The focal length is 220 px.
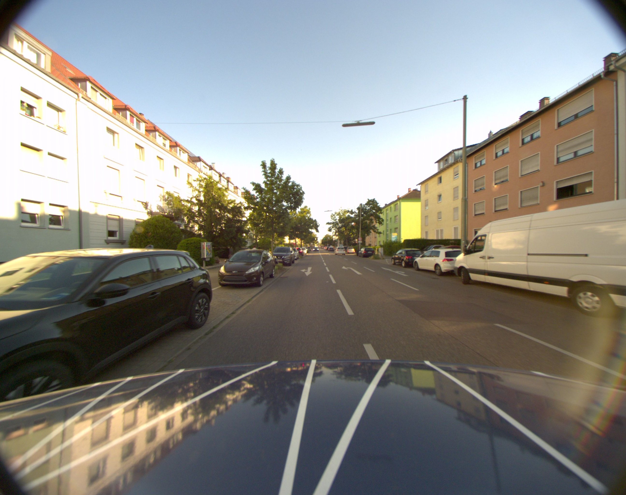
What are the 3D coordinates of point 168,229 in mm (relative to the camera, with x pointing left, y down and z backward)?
(10724, -1533, -16219)

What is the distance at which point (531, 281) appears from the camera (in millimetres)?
6378

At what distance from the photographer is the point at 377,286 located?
30.3 ft

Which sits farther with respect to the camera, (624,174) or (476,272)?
(624,174)

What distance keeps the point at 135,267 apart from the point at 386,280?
1013 centimetres

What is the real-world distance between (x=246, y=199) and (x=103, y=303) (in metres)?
11.3

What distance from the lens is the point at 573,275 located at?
5.32 meters

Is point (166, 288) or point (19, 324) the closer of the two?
point (19, 324)

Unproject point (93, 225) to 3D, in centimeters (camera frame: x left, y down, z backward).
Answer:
(1439, -161, -1431)

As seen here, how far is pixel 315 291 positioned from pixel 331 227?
45.9m

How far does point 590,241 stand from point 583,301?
4.62ft

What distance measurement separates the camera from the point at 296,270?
15951mm

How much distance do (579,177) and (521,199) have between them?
14.8 ft

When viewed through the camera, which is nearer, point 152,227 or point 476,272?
point 476,272

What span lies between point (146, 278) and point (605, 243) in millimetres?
8911

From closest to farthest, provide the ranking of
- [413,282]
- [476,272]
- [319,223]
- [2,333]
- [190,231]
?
[2,333] < [476,272] < [413,282] < [190,231] < [319,223]

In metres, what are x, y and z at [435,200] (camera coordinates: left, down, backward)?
(-18.98, -7.67, -34.44)

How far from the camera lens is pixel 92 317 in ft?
7.37

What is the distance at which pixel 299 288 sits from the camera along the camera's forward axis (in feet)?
29.5

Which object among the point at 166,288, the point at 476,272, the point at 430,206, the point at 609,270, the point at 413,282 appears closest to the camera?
the point at 166,288

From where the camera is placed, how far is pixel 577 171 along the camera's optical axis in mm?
15517

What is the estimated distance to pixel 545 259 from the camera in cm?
599

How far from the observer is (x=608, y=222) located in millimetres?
4771
